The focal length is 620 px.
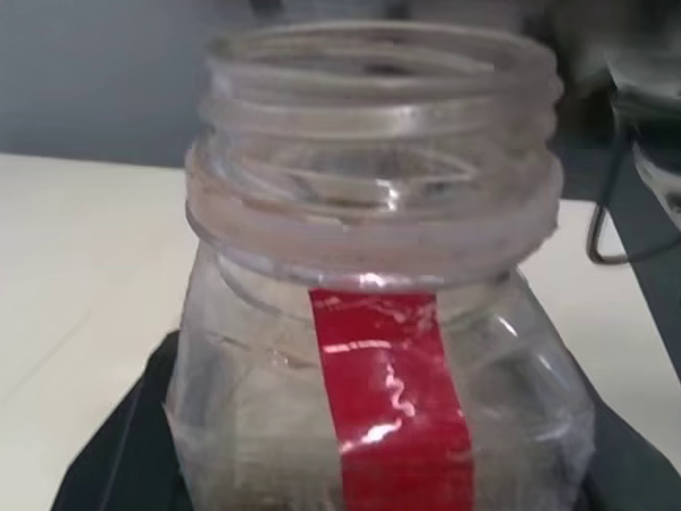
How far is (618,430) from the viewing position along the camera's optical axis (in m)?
0.070

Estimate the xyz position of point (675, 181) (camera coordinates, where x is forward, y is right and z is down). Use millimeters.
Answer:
(236, 121, -27)

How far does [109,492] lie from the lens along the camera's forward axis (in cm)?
5.9

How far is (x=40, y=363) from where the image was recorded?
1.274 ft

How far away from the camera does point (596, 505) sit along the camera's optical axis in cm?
6.2

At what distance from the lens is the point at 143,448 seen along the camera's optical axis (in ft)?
0.208

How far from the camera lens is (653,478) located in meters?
0.065

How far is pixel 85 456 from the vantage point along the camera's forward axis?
0.212 ft

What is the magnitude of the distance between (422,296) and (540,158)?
0.020 m

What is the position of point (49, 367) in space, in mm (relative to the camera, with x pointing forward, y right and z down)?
(385, -187, 72)

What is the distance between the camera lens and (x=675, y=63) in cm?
21.1

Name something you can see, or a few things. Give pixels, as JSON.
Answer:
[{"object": "bottle", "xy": [379, 417]}]
